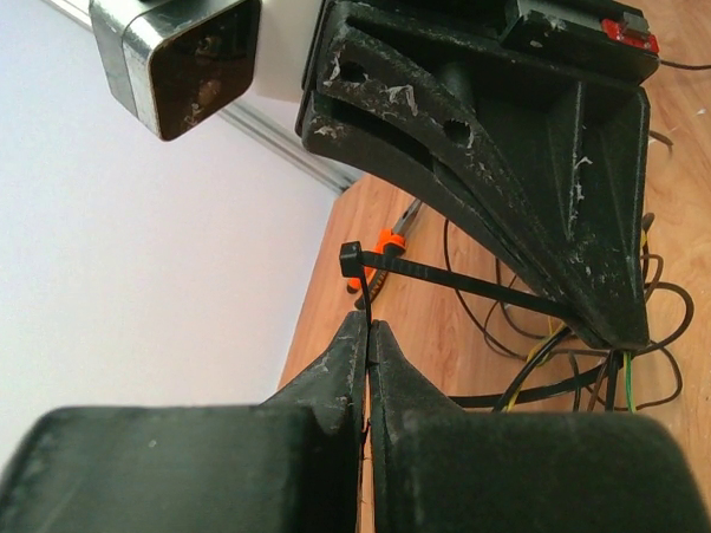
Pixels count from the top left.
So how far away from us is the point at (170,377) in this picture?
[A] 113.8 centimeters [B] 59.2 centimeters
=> B
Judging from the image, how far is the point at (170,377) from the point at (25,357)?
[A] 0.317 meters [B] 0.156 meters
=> B
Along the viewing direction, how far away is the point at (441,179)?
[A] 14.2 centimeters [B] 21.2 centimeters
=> A
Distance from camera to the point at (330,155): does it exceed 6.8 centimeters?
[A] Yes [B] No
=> A
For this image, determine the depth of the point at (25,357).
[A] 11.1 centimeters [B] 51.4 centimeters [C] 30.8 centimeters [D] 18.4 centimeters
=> B
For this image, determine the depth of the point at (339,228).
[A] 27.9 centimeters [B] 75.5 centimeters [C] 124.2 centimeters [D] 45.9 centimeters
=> B
